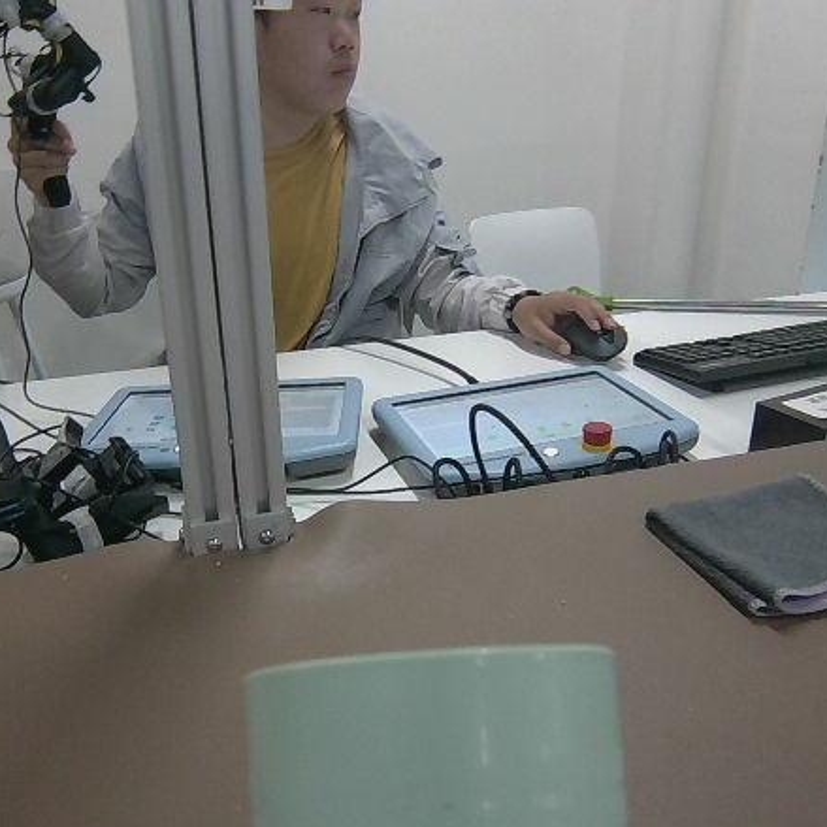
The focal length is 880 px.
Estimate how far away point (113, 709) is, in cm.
42.7
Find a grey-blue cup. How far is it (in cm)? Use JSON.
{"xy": [430, 777], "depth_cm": 12.0}
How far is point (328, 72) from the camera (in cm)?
118.9
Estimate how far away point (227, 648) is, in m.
0.47
